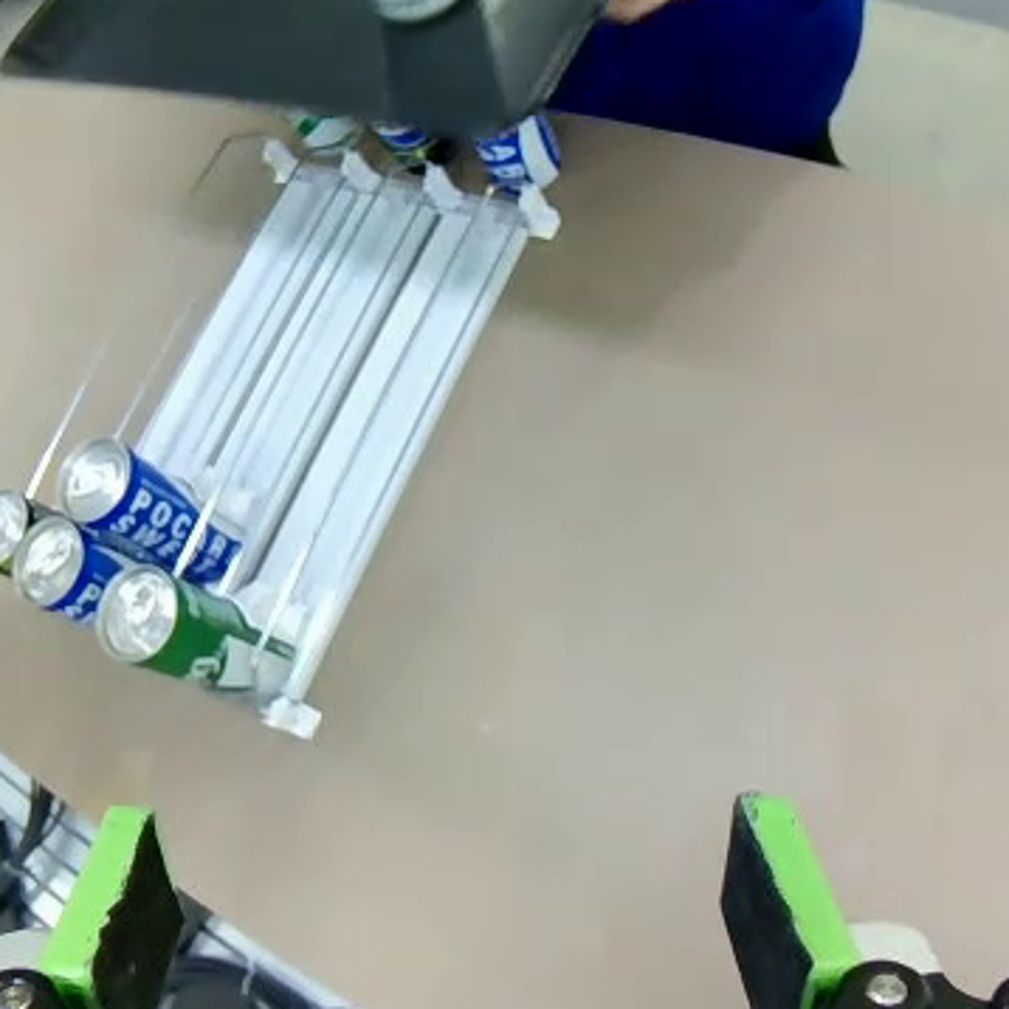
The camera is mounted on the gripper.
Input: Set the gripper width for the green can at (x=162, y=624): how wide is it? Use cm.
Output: About 4.6 centimetres.
